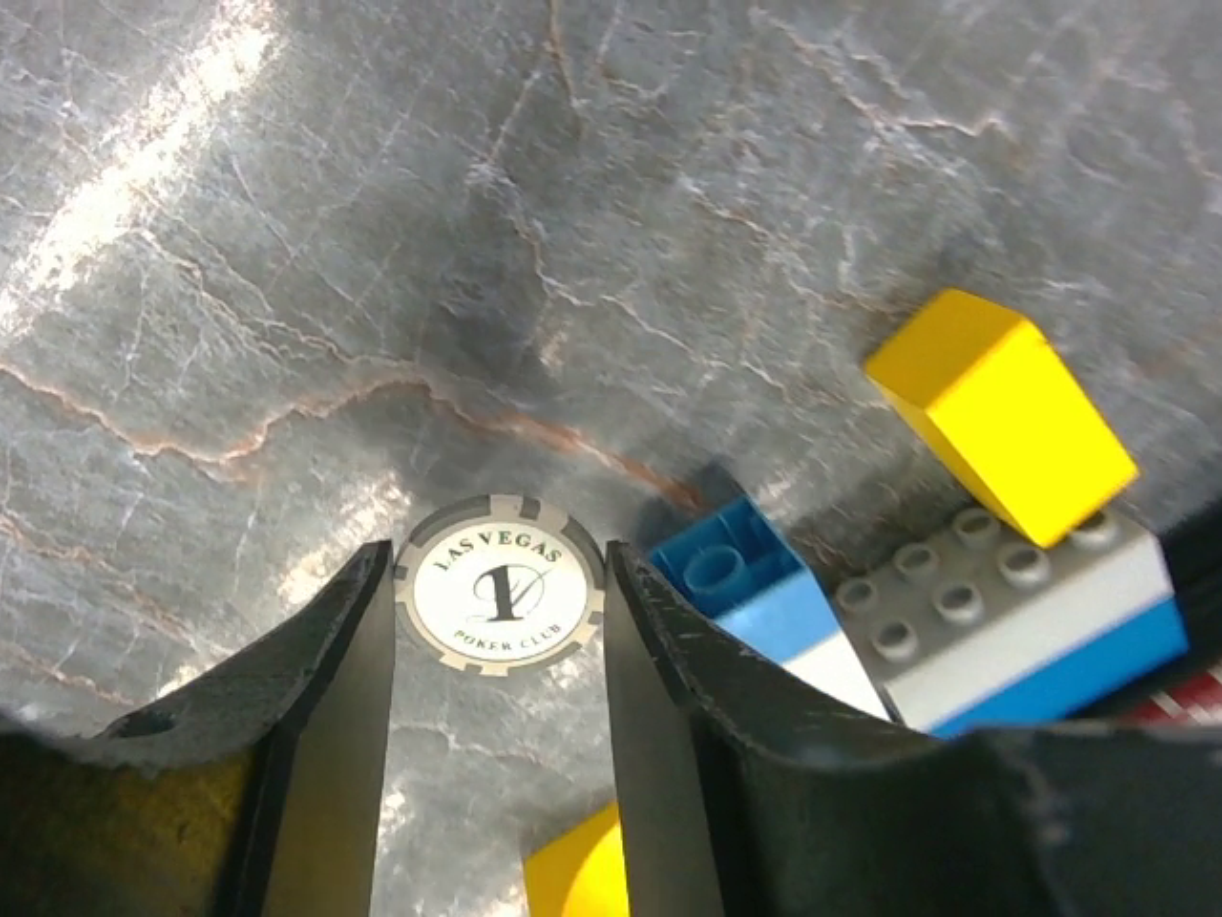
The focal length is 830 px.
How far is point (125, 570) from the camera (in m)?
0.177
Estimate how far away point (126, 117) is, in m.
0.139
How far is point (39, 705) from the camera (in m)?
0.189
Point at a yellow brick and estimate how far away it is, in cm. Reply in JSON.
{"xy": [969, 373], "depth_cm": 15.6}
